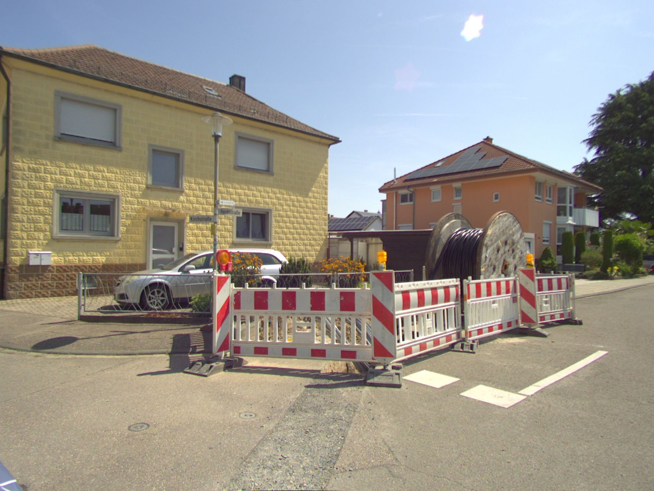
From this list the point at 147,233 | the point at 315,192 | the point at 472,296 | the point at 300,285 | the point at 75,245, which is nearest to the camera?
the point at 472,296

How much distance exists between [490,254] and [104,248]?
11158mm

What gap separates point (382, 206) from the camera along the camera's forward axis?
40.7 m

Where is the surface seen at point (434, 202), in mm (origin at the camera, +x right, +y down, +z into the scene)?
(8474, -3294, 33054)

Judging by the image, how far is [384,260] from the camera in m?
21.0

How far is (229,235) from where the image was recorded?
15680 mm

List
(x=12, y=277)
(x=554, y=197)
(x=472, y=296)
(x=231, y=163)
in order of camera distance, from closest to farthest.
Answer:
(x=472, y=296) → (x=12, y=277) → (x=231, y=163) → (x=554, y=197)

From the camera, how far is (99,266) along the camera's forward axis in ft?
40.7

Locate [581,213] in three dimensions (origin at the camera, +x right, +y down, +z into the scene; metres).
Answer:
(19.38, -2.40, 32.73)

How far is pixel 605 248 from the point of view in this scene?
2658 centimetres

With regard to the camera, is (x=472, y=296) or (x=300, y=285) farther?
(x=300, y=285)

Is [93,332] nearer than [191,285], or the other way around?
[191,285]

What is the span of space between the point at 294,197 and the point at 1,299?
11.1m

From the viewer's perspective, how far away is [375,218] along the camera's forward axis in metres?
58.8

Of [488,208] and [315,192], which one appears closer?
[315,192]

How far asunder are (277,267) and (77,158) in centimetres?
705

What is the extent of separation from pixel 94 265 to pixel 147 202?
8.66 ft

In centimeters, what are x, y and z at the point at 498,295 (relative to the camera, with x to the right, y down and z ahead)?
(312, 87, 768)

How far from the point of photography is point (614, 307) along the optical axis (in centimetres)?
1265

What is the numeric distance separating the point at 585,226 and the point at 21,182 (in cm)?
3681

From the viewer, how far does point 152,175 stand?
13.9m

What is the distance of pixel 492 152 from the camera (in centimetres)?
3297

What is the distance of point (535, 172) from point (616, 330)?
68.9ft
